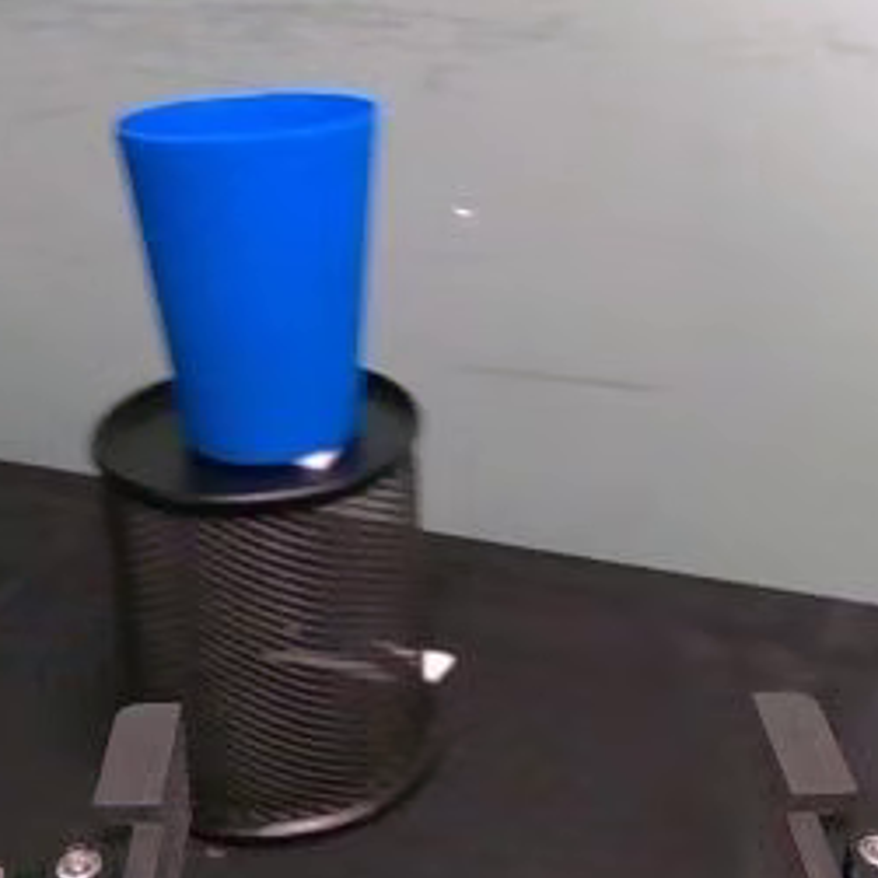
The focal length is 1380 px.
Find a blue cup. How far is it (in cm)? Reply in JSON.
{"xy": [253, 183], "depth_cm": 30.7}
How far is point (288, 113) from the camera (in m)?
0.360
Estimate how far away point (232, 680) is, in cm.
33.5
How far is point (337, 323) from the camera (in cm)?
32.9
